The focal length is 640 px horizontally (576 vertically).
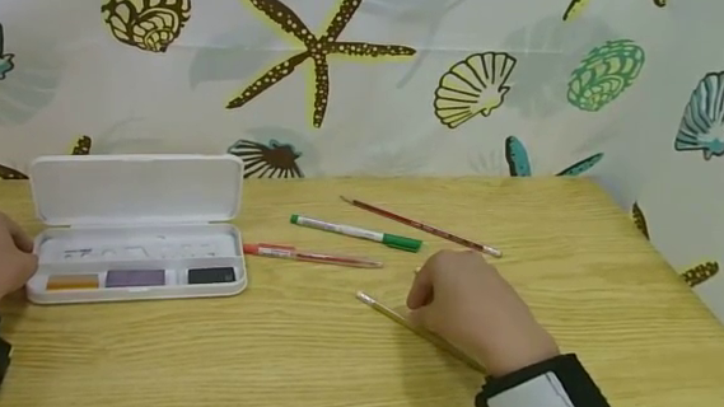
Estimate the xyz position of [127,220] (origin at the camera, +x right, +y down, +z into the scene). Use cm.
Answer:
(-23.4, 2.0, 61.9)

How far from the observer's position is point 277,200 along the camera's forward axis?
28.17 inches

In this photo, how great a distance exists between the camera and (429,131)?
0.747 metres

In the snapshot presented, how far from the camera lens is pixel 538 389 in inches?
17.76

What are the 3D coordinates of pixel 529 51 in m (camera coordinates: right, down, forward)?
(0.177, -0.181, 0.699)

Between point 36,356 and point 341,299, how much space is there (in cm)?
27.4

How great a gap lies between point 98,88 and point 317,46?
8.92 inches

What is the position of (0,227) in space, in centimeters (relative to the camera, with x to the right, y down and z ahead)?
(-29.6, 2.4, 49.3)

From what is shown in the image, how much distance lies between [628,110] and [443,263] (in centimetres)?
37.2

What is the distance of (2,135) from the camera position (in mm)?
617

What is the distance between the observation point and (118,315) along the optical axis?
1.840 feet

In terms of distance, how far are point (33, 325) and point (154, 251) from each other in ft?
0.436

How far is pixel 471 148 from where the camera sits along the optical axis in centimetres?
79.0

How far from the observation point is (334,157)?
2.434ft

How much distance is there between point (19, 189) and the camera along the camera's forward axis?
66.5 centimetres

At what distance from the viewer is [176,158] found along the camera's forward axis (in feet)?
1.945

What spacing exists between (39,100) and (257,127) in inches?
8.98
